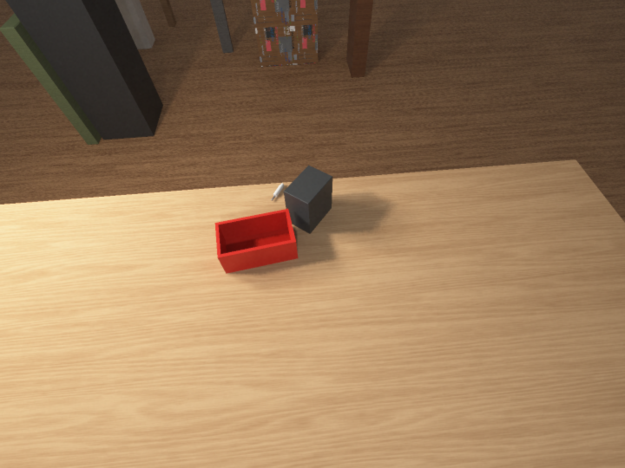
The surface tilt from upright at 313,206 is 0°.
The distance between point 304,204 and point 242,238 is 5.5 in.
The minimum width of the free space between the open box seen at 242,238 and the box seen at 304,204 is 0.2 in.
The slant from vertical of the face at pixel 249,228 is 0°.
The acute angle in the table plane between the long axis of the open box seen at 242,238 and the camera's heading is 79°.
